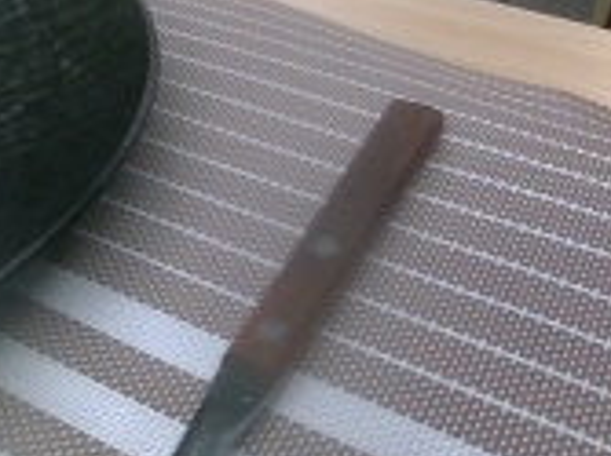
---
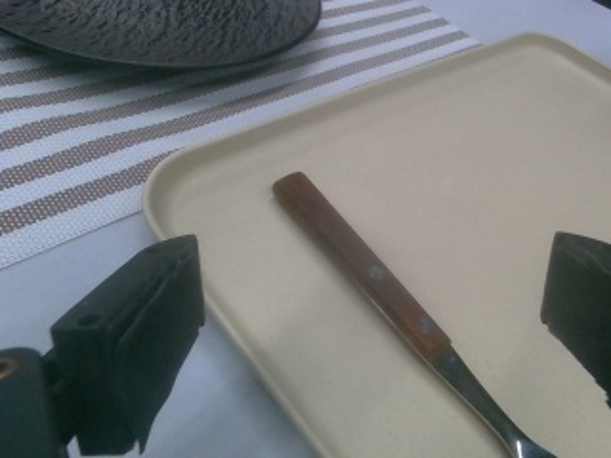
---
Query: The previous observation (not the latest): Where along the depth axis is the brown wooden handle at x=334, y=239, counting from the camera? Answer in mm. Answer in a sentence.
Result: It's about 192 mm away.
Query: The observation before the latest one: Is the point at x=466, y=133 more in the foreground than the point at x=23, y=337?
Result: No
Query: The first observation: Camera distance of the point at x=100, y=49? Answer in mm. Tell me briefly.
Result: Around 223 mm.
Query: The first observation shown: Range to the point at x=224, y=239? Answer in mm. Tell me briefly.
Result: Depth: 200 mm.
